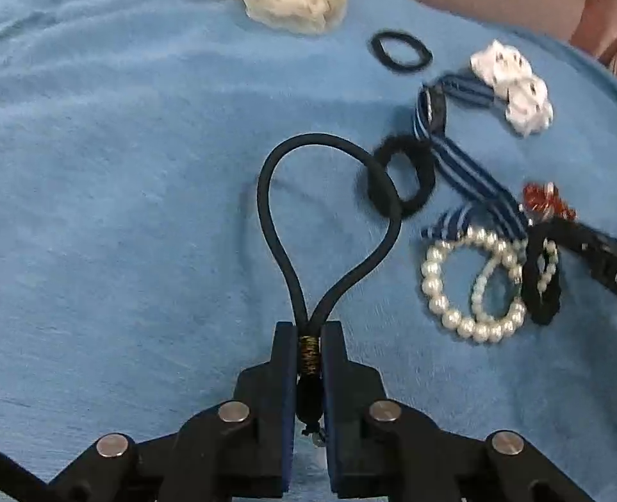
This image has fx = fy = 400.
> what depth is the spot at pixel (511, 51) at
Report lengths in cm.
28.9 cm
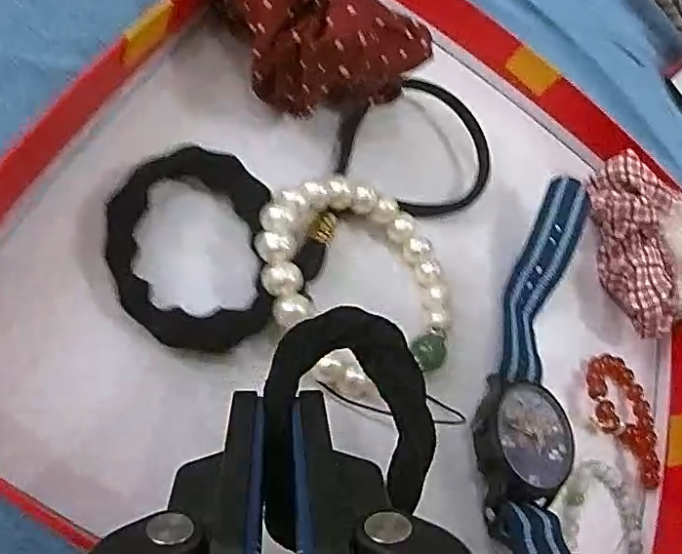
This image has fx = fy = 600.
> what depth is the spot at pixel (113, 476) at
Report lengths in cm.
12.9 cm
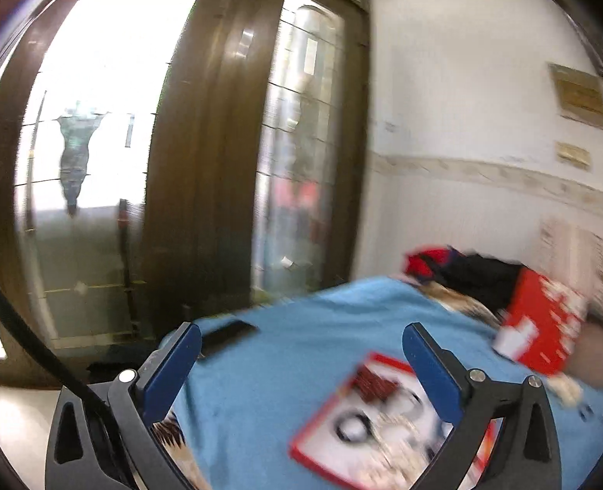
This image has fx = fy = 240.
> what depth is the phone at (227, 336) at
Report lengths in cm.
43.7 cm
